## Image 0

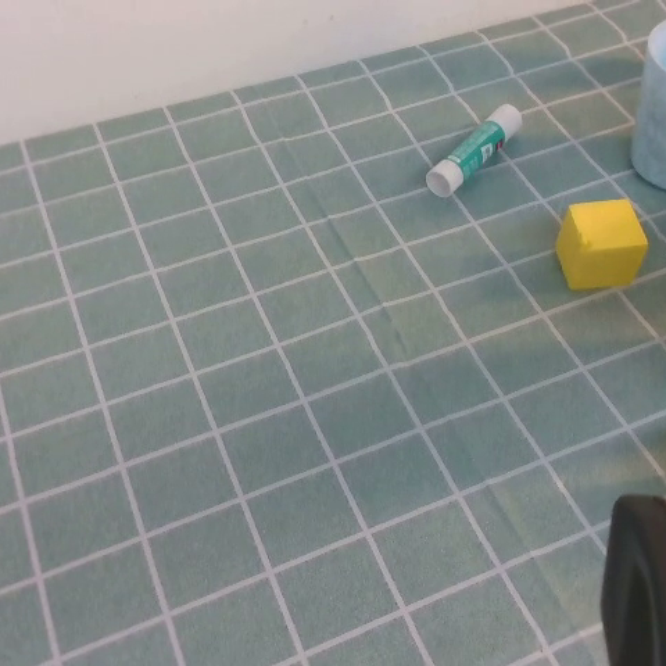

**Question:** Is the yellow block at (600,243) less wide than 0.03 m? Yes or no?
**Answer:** no

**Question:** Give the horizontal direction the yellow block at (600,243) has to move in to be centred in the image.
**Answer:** left

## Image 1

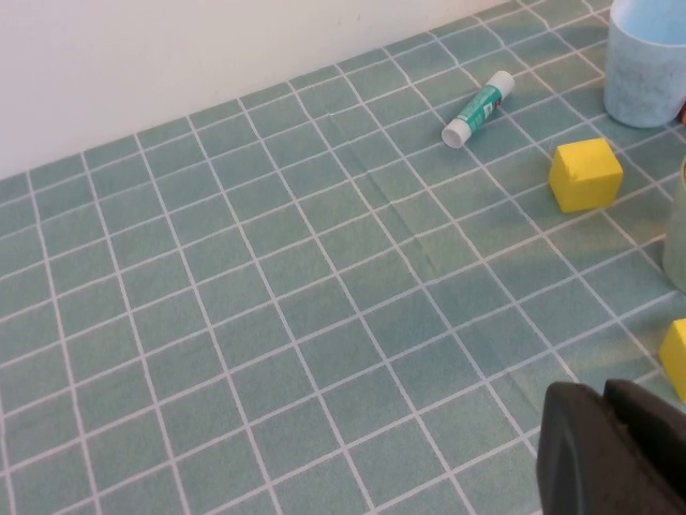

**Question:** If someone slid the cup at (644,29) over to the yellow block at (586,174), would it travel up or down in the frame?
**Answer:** down

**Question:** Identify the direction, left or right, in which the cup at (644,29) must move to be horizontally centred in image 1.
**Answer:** left

